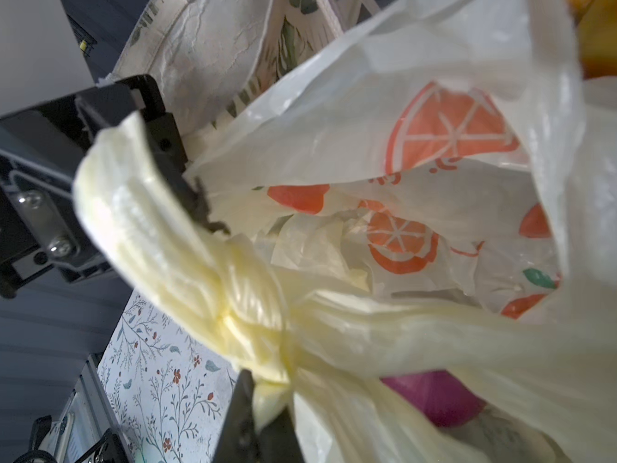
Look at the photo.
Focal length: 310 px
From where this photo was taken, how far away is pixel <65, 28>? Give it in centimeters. Roughly 11 centimeters.
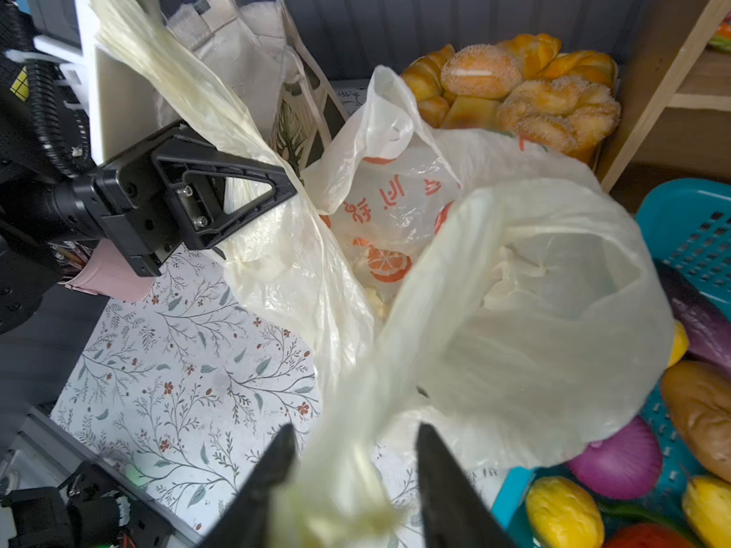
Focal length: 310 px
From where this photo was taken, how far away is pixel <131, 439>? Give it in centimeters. Roughly 48 centimeters.
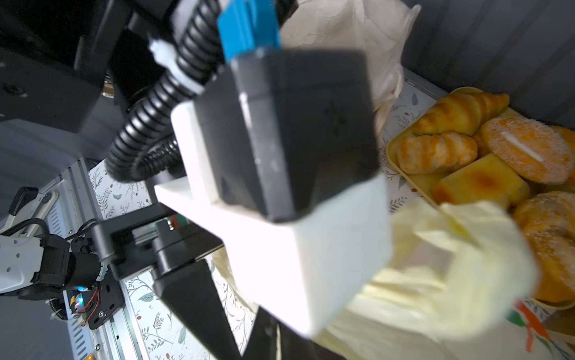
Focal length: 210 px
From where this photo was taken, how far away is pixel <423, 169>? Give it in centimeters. Roughly 36 centimeters.
